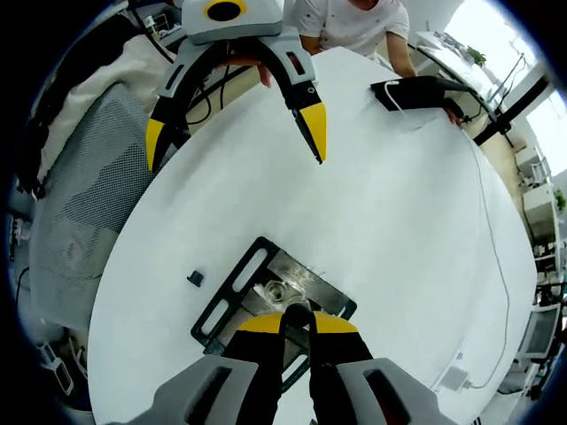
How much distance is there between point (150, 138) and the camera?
0.391 ft

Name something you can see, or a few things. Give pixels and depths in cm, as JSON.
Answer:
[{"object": "dark rubber stopper", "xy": [298, 317], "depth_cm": 11.6}]

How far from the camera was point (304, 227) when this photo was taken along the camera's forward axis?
212mm

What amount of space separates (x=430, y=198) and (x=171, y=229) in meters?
0.37

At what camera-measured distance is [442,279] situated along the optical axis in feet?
0.68

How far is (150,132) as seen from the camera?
0.386ft

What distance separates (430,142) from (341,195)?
0.24 meters

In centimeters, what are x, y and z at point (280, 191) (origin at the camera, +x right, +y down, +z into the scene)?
(-1.5, -3.8, 22.0)

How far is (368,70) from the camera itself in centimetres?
30.2

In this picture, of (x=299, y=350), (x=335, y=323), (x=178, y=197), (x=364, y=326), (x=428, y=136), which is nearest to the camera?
(x=335, y=323)

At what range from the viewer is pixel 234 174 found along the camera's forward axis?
0.730 feet

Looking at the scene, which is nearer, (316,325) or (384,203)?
(316,325)

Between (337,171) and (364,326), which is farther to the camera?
(337,171)

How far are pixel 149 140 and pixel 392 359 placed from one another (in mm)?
375

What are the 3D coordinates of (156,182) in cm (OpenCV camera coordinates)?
(-19.9, -6.0, 21.6)

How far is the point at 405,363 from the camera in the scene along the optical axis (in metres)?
0.18

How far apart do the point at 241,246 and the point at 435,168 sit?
0.33m

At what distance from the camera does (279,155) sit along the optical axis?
0.759 ft
